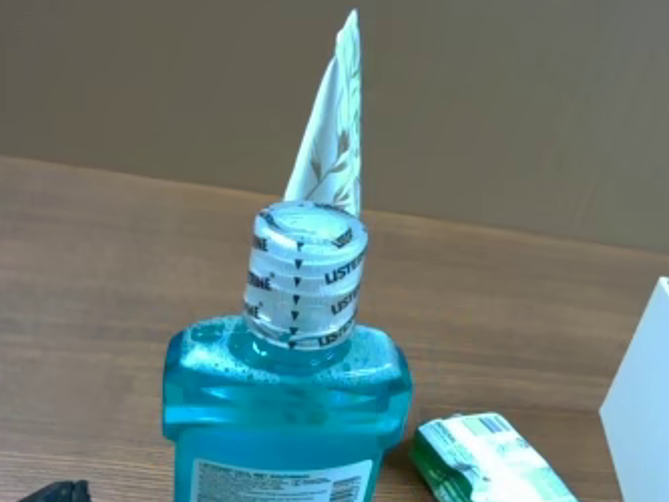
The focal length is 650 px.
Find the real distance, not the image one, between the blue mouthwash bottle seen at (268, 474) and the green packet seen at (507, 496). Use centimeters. 14.0 cm
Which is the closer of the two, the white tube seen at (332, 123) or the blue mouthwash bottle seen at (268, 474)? the blue mouthwash bottle
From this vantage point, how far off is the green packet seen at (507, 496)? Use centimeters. 28.6 cm
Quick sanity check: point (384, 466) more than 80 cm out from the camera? no
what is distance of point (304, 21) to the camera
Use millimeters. 552 mm
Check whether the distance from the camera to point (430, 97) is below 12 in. no
